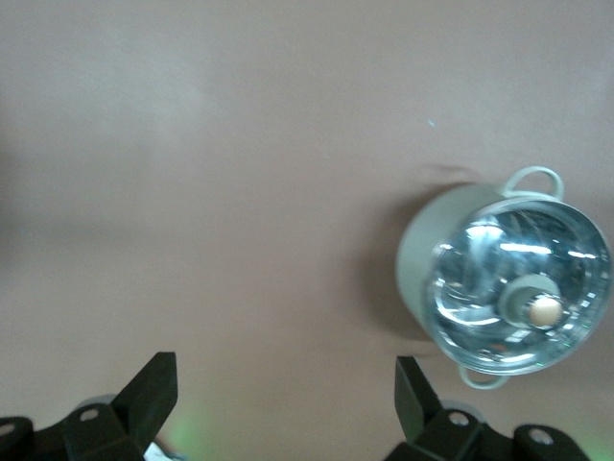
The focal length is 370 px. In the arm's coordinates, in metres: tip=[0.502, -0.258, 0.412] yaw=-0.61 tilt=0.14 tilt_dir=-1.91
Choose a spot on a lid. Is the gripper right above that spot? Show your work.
Lid: at (516, 292)
Where the gripper would land: (293, 216)
Offset right in the image ~ 0.258 m
Offset up in the image ~ -0.066 m
Image right, in the arm's axes = (cos(yaw), sin(yaw)) = (cos(-0.61), sin(-0.61)) = (0.820, -0.573)
Image up, in the arm's axes = (-sin(yaw), cos(yaw)) = (0.573, 0.820)
Move = offset right * image right + offset up * image up = 0.258 * (0.820, -0.573) + (-0.066) * (0.573, 0.820) = (0.174, -0.202) m
Goal = tip + move = (0.502, -0.258) + (0.174, -0.202) = (0.676, -0.460) m
Distance to move = sqrt(0.174**2 + (-0.202)**2) = 0.267 m
Lined up (within 0.02 m)? 0.267 >= 0.02, so no
